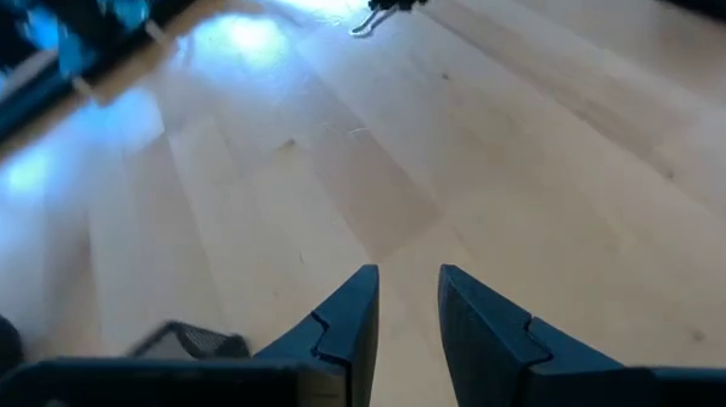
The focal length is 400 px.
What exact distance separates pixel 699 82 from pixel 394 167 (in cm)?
16.7

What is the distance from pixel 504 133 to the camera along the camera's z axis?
23.0cm

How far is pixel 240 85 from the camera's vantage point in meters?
0.358

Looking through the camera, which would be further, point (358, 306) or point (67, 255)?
point (67, 255)

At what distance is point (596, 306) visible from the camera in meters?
0.169

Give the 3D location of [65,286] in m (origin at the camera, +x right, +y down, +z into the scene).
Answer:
(-0.237, 0.067, 0.317)

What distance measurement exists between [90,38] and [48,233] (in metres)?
0.241

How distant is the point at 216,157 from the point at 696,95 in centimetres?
31.5

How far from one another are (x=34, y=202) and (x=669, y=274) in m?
0.514

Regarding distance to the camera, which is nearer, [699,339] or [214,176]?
[699,339]

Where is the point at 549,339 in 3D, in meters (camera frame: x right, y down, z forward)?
(0.031, 0.022, 0.063)

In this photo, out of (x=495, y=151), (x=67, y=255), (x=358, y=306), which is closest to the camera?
(x=358, y=306)

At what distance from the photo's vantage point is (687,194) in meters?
0.177

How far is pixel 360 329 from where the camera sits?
0.066m

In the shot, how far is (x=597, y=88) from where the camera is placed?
0.221 m

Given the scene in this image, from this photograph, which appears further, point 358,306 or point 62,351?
point 62,351

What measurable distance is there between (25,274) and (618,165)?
0.455m

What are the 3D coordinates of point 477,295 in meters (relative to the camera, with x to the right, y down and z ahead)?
(0.024, 0.019, 0.082)

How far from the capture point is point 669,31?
221 millimetres

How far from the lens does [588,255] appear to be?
18.1cm

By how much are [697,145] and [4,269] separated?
0.524 m

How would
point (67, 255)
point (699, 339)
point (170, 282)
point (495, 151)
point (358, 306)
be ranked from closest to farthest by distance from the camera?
point (358, 306)
point (699, 339)
point (495, 151)
point (170, 282)
point (67, 255)

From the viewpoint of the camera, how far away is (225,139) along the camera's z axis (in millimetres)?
329
